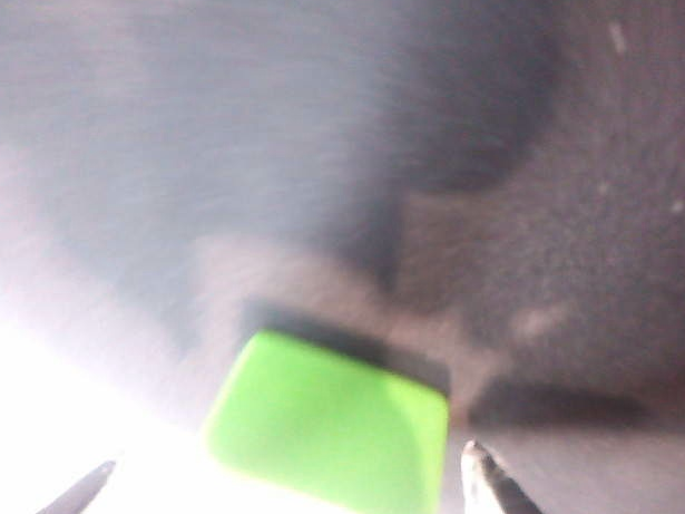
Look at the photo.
Input: How far does point (275, 304) lie from the point of view of this shot?
Output: Around 10.0 centimetres.
Input: Distance from point (275, 304) to point (107, 438)?
Output: The distance is about 10.7 centimetres.
Input: depth of point (107, 438)
Output: That's 16.9 centimetres.
Input: What's the camera depth reading for point (444, 469)?
Output: I'd say 12.3 centimetres.
Input: Can you tell how far point (548, 192) is from the camera?
Output: The depth is 6.8 centimetres.
Input: How far does point (461, 449) lie from the point of view of this shot?
Output: Point (461, 449) sits about 11.6 centimetres away.
